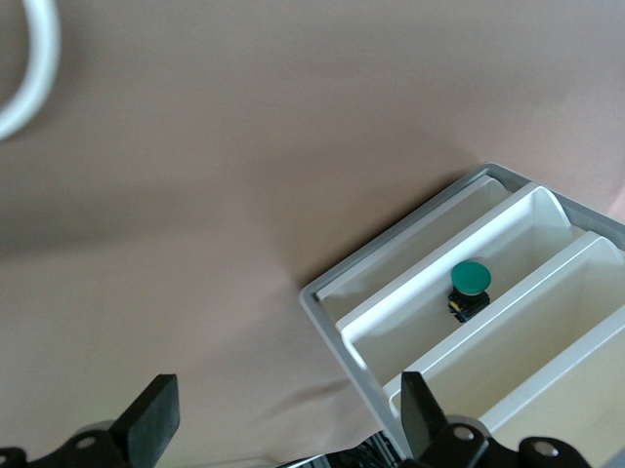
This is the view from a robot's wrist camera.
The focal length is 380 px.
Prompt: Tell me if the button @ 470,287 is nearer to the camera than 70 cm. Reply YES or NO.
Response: YES

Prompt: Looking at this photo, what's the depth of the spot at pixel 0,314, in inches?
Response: Roughly 11.9 in

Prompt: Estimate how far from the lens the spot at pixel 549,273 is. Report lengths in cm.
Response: Roughly 34.0 cm

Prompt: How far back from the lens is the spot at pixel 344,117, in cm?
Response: Roughly 34.1 cm

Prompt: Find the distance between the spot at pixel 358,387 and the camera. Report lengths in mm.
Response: Roughly 342 mm

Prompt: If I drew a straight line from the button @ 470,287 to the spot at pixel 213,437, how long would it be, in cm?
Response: Roughly 41.2 cm

